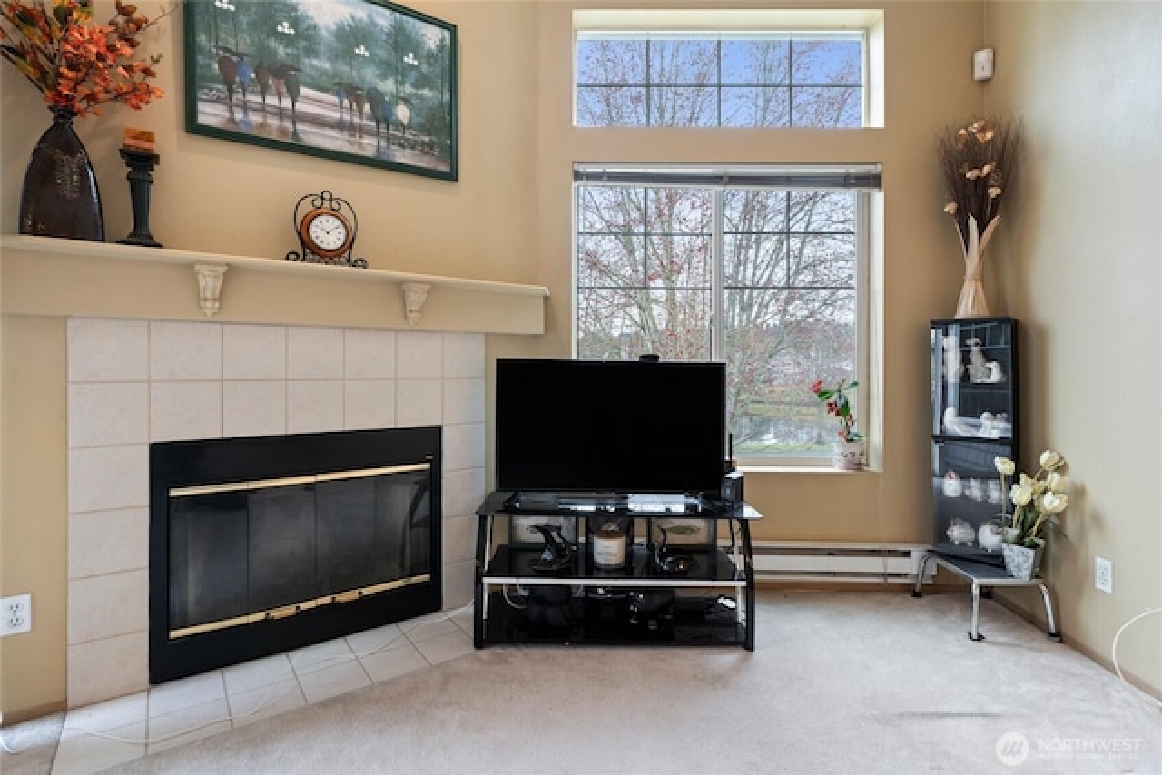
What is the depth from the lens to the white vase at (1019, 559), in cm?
240.4
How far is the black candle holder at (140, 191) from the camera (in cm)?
197.5
